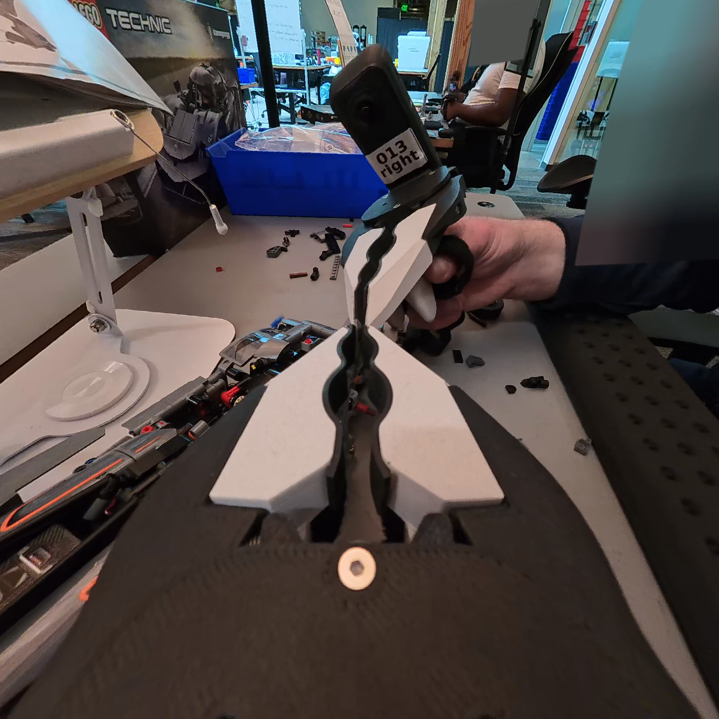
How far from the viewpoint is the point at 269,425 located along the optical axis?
0.265 feet

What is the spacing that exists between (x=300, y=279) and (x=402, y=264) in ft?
0.857

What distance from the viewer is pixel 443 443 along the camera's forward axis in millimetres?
76

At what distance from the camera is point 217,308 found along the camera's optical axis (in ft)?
1.154

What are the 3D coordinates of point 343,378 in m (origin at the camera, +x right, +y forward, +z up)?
(-0.005, 0.105, -0.007)

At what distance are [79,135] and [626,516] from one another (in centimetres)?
40.5

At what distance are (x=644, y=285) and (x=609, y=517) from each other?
0.223m

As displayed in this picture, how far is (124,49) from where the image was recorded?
1.117ft

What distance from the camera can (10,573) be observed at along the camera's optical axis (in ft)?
0.317

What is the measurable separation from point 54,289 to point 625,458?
602 millimetres

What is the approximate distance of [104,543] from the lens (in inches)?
4.33

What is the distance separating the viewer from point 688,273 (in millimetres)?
280

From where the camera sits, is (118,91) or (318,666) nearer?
(318,666)

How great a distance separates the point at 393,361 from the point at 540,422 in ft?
0.685

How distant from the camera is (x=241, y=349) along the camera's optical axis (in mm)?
236

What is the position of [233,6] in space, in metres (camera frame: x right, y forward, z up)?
(-1.821, 4.359, 5.095)

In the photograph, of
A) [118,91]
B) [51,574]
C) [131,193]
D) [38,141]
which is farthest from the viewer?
[131,193]

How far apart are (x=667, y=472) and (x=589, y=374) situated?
89 mm

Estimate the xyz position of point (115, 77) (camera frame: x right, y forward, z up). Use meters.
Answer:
(-0.182, 0.226, 0.211)

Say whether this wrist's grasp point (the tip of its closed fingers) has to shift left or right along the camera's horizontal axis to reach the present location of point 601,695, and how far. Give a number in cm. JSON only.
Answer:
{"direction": "right", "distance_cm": 3.0}

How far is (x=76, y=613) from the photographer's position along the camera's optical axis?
0.311 feet

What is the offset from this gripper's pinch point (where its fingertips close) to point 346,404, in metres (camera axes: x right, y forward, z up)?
(-0.010, 0.070, -0.048)

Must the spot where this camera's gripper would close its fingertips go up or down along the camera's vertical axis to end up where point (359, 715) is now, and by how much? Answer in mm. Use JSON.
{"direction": "down", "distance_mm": 58}

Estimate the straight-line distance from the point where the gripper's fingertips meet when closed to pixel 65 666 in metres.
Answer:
0.131

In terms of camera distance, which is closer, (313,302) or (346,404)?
(346,404)

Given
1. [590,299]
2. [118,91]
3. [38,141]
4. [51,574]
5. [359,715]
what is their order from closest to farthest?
[359,715] → [51,574] → [38,141] → [118,91] → [590,299]
